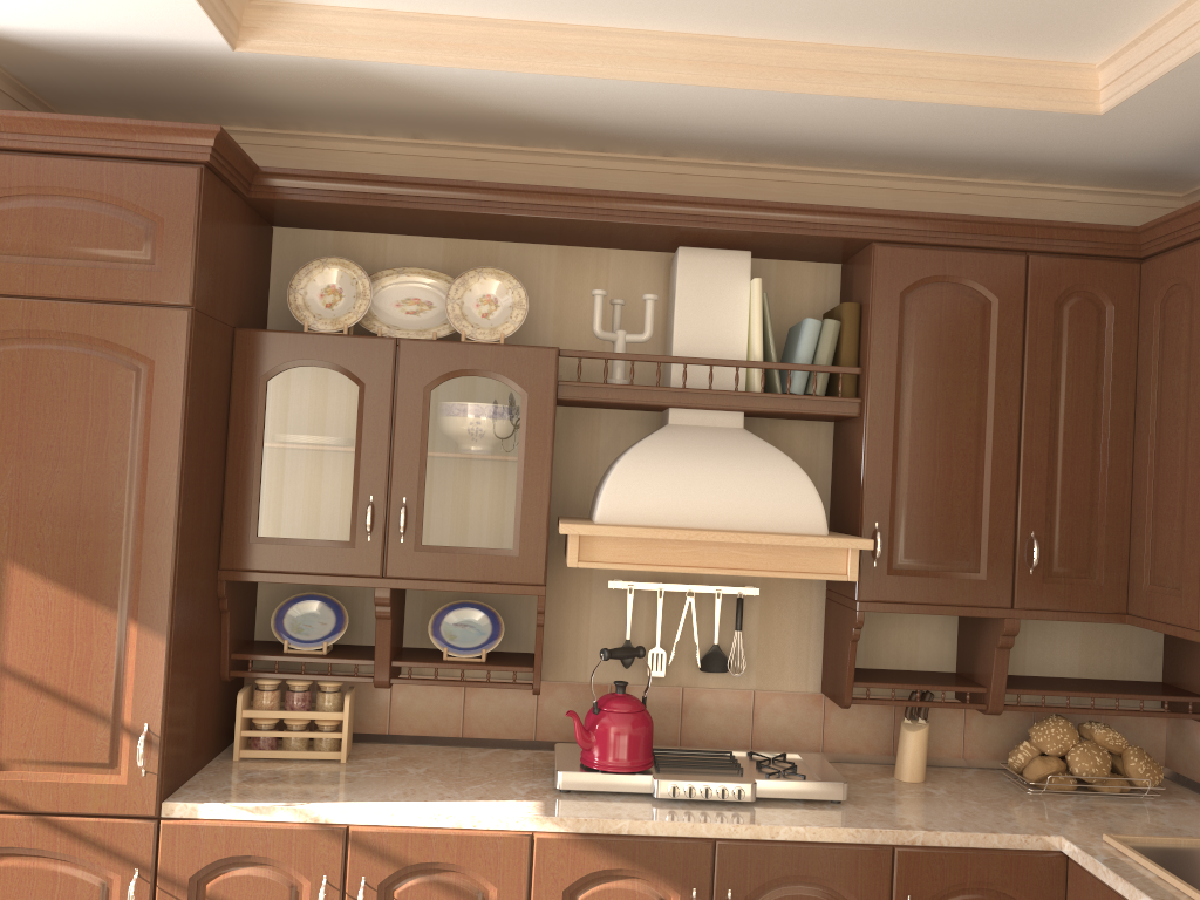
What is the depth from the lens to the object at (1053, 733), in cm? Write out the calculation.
Edges: (1035, 723), (1066, 754)
Actual span across the line of sight ≈ 11.8 cm
Span in pixels = √((1066 - 1035)² + (754 - 723)²) = 44 px
Focal length ≈ 1040 px
Depth = focal length × actual span / span in pixels = 1040 × 11.8 / 44 = 278.9 cm
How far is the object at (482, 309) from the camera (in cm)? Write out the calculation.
Edges: (446, 304), (528, 304)
Actual span across the line of sight ≈ 21.5 cm
Span in pixels = 528 - 446 = 82 px
Depth = focal length × actual span / span in pixels = 1040 × 21.5 / 82 = 272.7 cm
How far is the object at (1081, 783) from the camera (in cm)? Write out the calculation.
Edges: (1004, 775), (1164, 789)
Actual span across the line of sight ≈ 42.9 cm
Span in pixels = √((1164 - 1004)² + (789 - 775)²) = 161 px
Depth = focal length × actual span / span in pixels = 1040 × 42.9 / 161 = 277.1 cm
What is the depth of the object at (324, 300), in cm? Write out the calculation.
Edges: (287, 295), (371, 295)
Actual span across the line of sight ≈ 21.8 cm
Span in pixels = 371 - 287 = 84 px
Depth = focal length × actual span / span in pixels = 1040 × 21.8 / 84 = 269.9 cm
